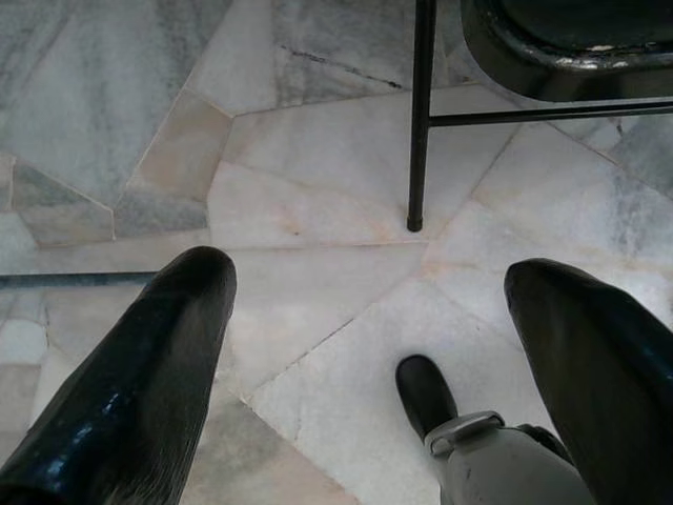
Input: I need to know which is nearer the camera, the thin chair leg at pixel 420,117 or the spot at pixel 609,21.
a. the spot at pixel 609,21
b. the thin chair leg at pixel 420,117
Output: a
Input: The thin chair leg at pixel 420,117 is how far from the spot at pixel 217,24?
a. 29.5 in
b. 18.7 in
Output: b
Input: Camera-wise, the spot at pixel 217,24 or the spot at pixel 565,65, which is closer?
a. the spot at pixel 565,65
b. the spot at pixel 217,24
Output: a
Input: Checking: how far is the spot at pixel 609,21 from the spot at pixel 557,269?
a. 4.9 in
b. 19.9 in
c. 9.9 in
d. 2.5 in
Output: c
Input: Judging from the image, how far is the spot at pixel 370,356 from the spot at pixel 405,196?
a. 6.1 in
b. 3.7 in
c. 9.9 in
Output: c
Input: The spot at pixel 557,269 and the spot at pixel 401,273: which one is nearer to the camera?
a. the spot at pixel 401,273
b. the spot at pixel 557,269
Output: b
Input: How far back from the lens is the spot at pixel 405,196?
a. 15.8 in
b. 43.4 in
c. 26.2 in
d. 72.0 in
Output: c
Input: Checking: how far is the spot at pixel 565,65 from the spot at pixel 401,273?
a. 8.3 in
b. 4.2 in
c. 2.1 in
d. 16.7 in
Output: d
